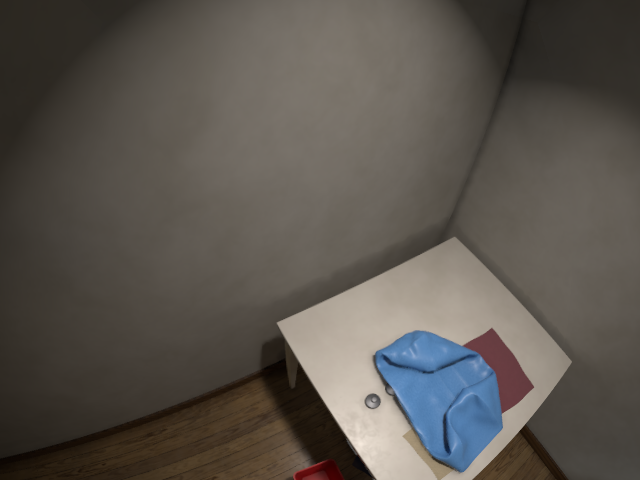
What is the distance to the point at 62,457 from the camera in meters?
1.18

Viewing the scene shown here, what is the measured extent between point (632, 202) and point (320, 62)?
117.5cm

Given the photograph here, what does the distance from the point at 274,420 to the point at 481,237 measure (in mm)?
1500

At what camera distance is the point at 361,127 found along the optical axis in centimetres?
90.4

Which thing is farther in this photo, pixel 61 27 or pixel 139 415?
pixel 139 415

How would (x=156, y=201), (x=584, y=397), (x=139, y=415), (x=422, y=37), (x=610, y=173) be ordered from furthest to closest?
(x=139, y=415) > (x=584, y=397) > (x=610, y=173) > (x=422, y=37) > (x=156, y=201)

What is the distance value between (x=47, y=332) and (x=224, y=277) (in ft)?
2.12

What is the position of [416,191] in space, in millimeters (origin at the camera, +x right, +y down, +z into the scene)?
(407, -205, 1307)

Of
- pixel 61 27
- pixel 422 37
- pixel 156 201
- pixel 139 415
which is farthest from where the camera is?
pixel 139 415

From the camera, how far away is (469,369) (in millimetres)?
1107

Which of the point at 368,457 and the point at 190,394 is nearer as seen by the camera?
the point at 368,457

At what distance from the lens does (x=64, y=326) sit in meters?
0.77

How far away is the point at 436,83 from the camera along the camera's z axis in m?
0.93

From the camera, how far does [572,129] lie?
912 mm

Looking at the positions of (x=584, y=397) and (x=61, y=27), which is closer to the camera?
(x=61, y=27)

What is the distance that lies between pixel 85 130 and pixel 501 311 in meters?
1.64

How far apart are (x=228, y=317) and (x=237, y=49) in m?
0.96

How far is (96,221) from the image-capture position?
642 mm

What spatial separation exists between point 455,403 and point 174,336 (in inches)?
41.72

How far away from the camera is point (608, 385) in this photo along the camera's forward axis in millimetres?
968

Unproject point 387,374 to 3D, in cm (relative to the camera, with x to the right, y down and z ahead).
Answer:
(23.8, 47.5, 105.2)

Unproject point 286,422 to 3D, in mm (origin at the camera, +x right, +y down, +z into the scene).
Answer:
(-188, 1022, 1598)

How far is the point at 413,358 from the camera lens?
105.4 centimetres
